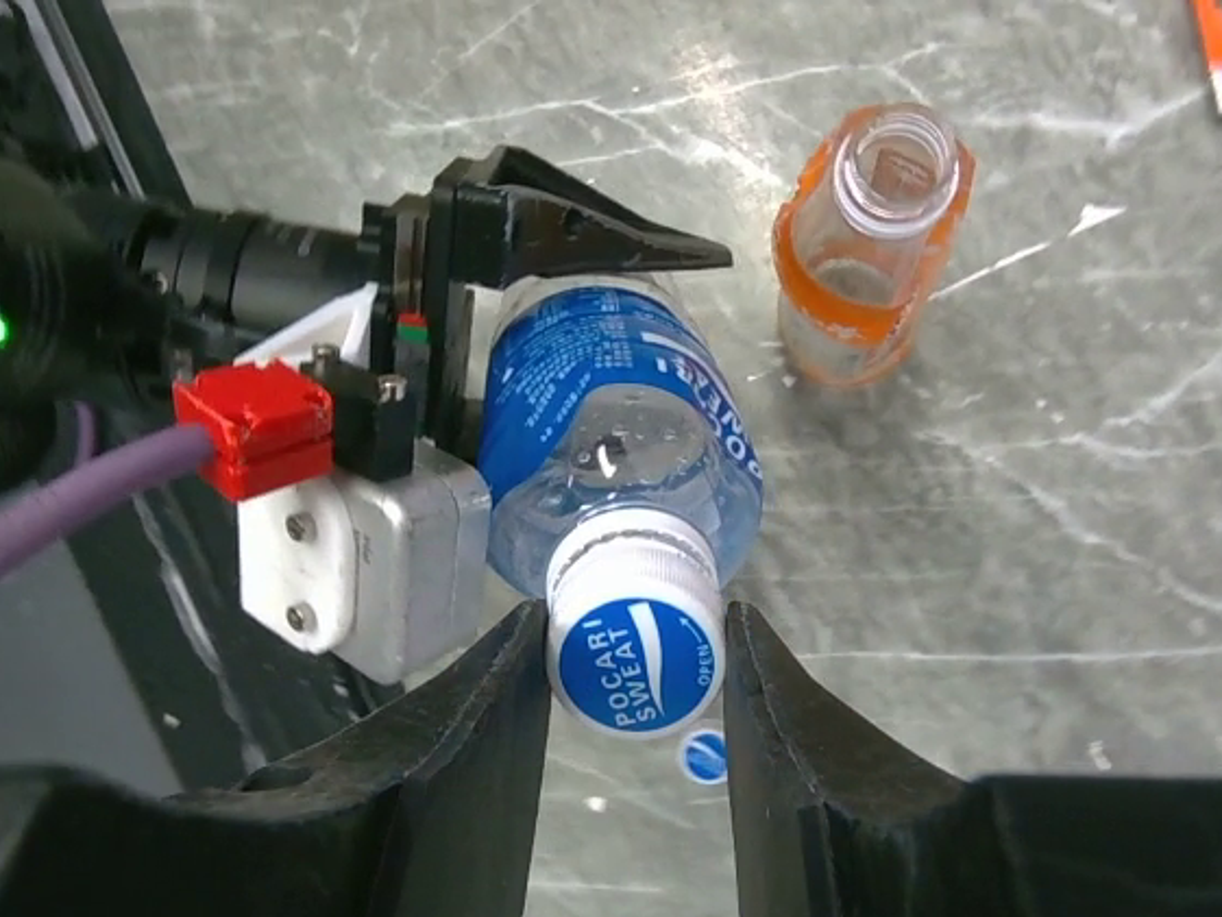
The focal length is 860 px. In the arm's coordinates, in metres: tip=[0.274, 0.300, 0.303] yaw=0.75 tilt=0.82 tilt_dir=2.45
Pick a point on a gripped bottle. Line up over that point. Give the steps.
Gripped bottle: at (634, 654)
Spot straight below the gripper: (634, 624)
Gap right in the image: about 0.003 m
Gap up in the image: about -0.003 m
Image right, in the arm's axes = (cos(yaw), sin(yaw)) = (cos(0.75), sin(0.75)) = (0.732, 0.682)
Image up, in the arm's axes = (-sin(yaw), cos(yaw)) = (-0.682, 0.732)
Move = gap right * image right + gap up * image up = 0.003 * (0.732, 0.682) + (-0.003) * (-0.682, 0.732) = (0.004, 0.000) m
New position = tip + move = (0.274, 0.300) + (0.004, 0.000) = (0.278, 0.300) m
Distance to move = sqrt(0.004^2 + 0.000^2) = 0.004 m
Lined up to begin with (within 0.02 m)? 0.004 < 0.02, so yes
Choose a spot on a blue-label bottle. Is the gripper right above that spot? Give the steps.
Blue-label bottle: at (606, 393)
Spot straight below the gripper: (634, 624)
Gap right in the image: about -0.014 m
Gap up in the image: about 0.043 m
Image right, in the arm's axes = (cos(yaw), sin(yaw)) = (cos(0.75), sin(0.75)) = (0.732, 0.682)
Image up, in the arm's axes = (-sin(yaw), cos(yaw)) = (-0.682, 0.732)
Move = gap right * image right + gap up * image up = -0.014 * (0.732, 0.682) + 0.043 * (-0.682, 0.732) = (-0.040, 0.022) m
New position = tip + move = (0.274, 0.300) + (-0.040, 0.022) = (0.234, 0.322) m
Distance to move = sqrt((-0.040)^2 + 0.022^2) = 0.046 m
Lined up (within 0.02 m)? 0.046 >= 0.02, so no
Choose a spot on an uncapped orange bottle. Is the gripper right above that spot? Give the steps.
Uncapped orange bottle: at (872, 240)
Spot straight below the gripper: (634, 624)
Gap right in the image: about 0.047 m
Gap up in the image: about 0.086 m
Image right, in the arm's axes = (cos(yaw), sin(yaw)) = (cos(0.75), sin(0.75)) = (0.732, 0.682)
Image up, in the arm's axes = (-sin(yaw), cos(yaw)) = (-0.682, 0.732)
Move = gap right * image right + gap up * image up = 0.047 * (0.732, 0.682) + 0.086 * (-0.682, 0.732) = (-0.024, 0.095) m
New position = tip + move = (0.274, 0.300) + (-0.024, 0.095) = (0.250, 0.395) m
Distance to move = sqrt((-0.024)^2 + 0.095^2) = 0.098 m
Lined up (within 0.02 m)? 0.098 >= 0.02, so no
